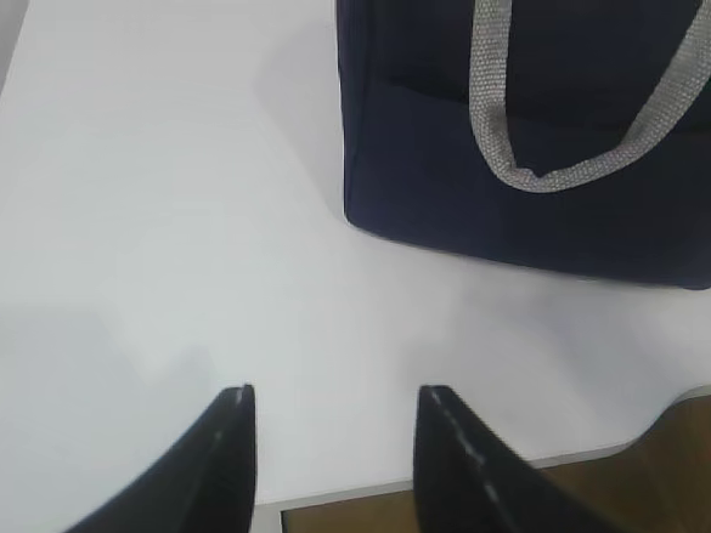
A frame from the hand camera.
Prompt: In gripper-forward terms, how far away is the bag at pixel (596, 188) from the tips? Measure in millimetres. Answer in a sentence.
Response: The approach-axis offset between the TCP and the bag at pixel (596, 188) is 136 mm.

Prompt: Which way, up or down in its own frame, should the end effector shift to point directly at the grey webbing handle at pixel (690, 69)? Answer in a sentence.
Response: In the gripper frame, the vertical direction toward the grey webbing handle at pixel (690, 69) is up.

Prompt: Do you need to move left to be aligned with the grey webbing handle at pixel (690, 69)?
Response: No.

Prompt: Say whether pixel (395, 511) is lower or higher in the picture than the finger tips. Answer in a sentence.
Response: In the picture, pixel (395, 511) appears lower than the finger tips.

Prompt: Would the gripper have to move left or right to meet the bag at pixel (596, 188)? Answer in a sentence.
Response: Relative to the end effector, the bag at pixel (596, 188) falls on the right.

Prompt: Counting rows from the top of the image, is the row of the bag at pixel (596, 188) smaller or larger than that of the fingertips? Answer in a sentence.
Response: The row number is smaller for the bag at pixel (596, 188).

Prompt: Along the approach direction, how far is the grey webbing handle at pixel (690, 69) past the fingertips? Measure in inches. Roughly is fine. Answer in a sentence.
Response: The axial distance from the jaws to the grey webbing handle at pixel (690, 69) is 4 in.

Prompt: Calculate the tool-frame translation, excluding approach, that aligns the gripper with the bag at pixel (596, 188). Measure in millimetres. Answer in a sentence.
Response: To center the bag at pixel (596, 188) on the tool axis, the gripper moves 104 mm to the right and 21 mm up.

